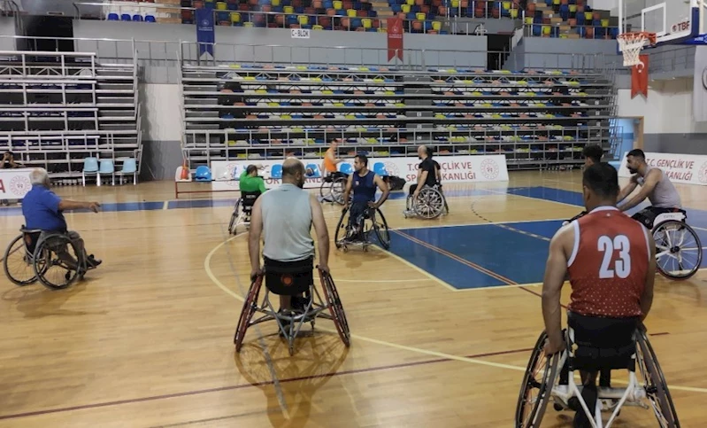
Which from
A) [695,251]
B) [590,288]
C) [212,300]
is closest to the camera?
[590,288]

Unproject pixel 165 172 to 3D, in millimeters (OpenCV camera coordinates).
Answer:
(-6118, -1356, 18734)

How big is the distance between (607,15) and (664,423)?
25.0 meters

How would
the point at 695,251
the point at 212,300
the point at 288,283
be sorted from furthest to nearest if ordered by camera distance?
the point at 695,251, the point at 212,300, the point at 288,283

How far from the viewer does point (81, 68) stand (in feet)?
57.1

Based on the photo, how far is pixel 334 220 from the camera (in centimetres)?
1003

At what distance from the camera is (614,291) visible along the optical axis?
2395 millimetres

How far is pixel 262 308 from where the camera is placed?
4.27 metres

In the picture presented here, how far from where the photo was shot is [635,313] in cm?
241

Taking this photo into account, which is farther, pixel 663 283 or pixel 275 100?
pixel 275 100

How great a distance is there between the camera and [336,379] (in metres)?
3.63

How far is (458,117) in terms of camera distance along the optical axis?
66.3 ft

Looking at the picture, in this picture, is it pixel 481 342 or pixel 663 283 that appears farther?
pixel 663 283

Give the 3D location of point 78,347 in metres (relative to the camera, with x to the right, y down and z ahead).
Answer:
(-2.04, 0.99, 4.25)

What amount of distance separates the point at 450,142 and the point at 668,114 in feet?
30.6

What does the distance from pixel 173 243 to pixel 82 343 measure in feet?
13.1

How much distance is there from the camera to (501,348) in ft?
13.5

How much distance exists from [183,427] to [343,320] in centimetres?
144

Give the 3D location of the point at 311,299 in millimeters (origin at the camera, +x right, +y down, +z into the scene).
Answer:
(-315, 631, 4266)

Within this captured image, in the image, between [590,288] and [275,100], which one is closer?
[590,288]

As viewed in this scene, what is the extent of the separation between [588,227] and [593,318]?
384 mm

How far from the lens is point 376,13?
21.7 meters

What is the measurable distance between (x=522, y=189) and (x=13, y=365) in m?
12.7
